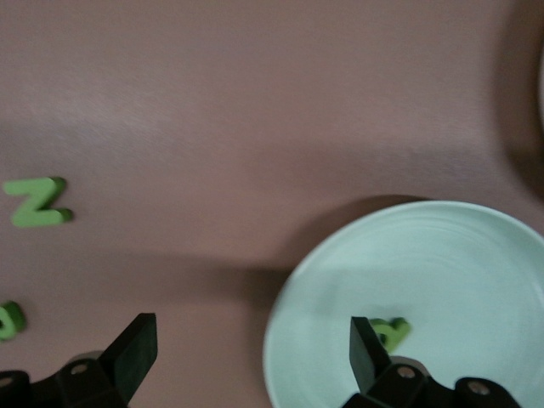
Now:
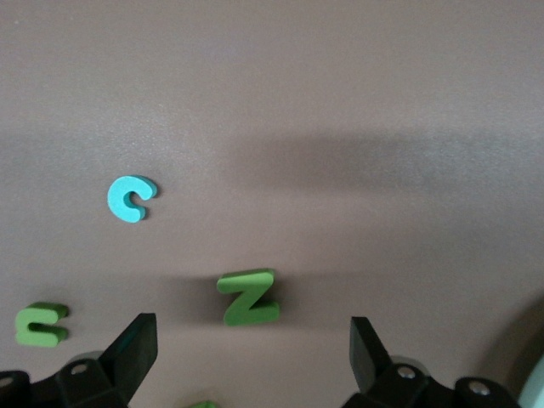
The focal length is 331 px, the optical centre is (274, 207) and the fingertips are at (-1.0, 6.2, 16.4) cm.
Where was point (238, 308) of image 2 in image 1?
[25, 210]
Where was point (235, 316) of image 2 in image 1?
[23, 217]
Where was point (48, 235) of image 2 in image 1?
out of view
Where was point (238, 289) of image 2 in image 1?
[24, 191]
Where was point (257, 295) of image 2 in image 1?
[41, 198]
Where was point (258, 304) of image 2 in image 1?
[44, 209]
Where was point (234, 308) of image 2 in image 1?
[22, 209]
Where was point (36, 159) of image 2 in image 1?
out of view
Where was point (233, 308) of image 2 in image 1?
[21, 210]
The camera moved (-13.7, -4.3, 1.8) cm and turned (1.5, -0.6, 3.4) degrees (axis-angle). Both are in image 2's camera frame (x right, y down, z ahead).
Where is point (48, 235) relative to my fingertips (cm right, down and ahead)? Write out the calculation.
Same point in image 1: out of view, so can't triangulate
Depth ≈ 18.6 cm
Right of the camera ≈ -12.9 cm
Down from the camera ≈ 1.6 cm
Offset = (right, down, depth) - fingertips = (-12.9, 1.6, 18.6) - (-1.0, 6.2, 16.4) = (-11.9, -4.6, 2.2) cm
If I closed now, would that point be between the fingertips? no
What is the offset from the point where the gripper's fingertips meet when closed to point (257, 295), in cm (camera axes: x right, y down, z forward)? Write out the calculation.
Same point in image 1: (41, 198)
Lens distortion: small
With the camera's turn undone = (41, 198) rotated by (-1.5, 0.6, -3.4) degrees = (46, 220)
Shift in x = 46 - 257 = -211 px
Pixels from centre = 46 - 274 = -228 px
Depth = (focal length * move right - pixels from centre * move ahead) / shift = (331 * (-13.7) - (-228) * 1.8) / (-211) = (-4534.7 - (-410.4)) / (-211) = -4124.3 / (-211) = 19.5 cm
Right of the camera = (x - centre x) * depth / focal length = (257 - 274) * 19.5 / 331 = -1.0 cm
Down from the camera = (y - centre y) * depth / focal length = (295 - 207) * 19.5 / 331 = 5.2 cm
Offset = (right, down, depth) - fingertips = (-1.0, 5.2, 19.5) - (-1.0, 6.2, 16.4) = (0.0, -1.0, 3.1) cm
If I closed now, would that point be between the fingertips? no
